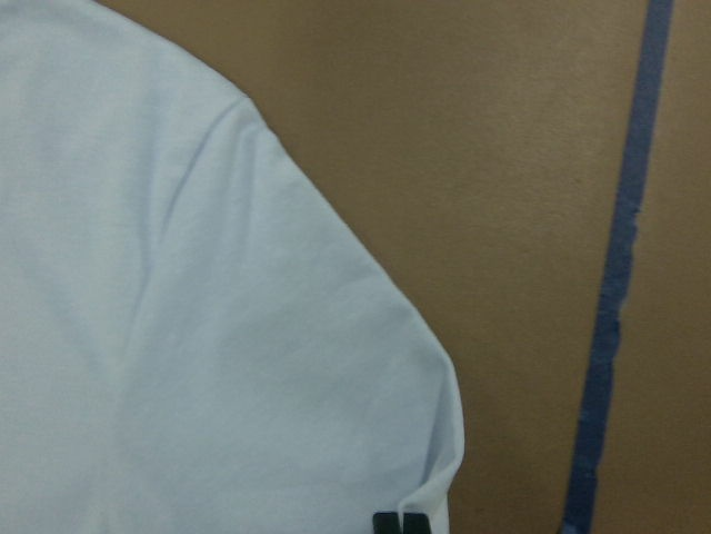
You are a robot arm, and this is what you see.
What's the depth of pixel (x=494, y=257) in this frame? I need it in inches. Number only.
8.0
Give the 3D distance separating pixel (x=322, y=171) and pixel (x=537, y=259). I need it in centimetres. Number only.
9.5
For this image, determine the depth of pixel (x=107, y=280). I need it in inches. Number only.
8.6
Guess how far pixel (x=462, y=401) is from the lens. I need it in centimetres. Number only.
19.5
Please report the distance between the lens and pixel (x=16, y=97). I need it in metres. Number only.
0.239
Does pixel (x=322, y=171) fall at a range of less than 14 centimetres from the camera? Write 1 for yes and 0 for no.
0
